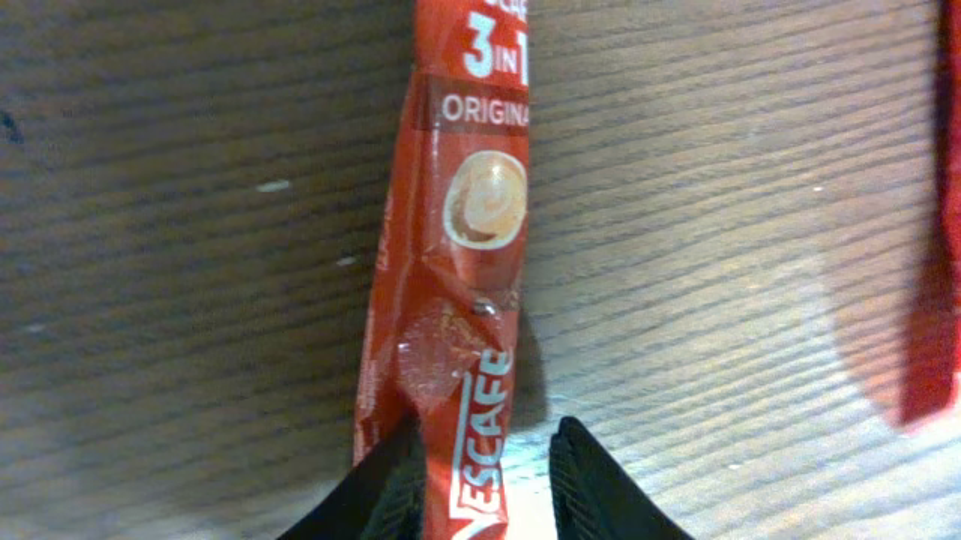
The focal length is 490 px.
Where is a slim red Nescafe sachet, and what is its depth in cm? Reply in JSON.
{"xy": [442, 317], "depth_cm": 8.2}
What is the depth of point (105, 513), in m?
0.09
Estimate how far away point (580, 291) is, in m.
0.10
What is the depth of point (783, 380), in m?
0.12
